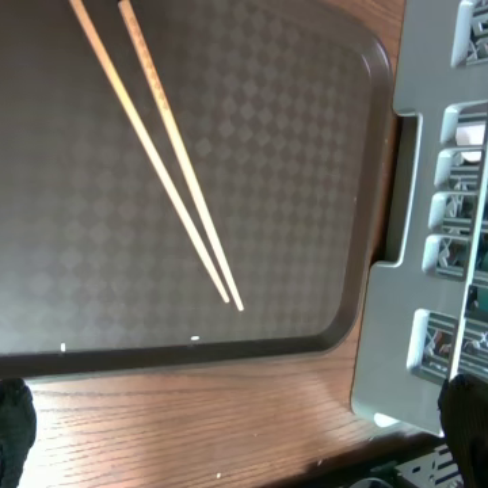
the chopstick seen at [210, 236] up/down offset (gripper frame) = 2.9 in down
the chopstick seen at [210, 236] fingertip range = 10.0 in
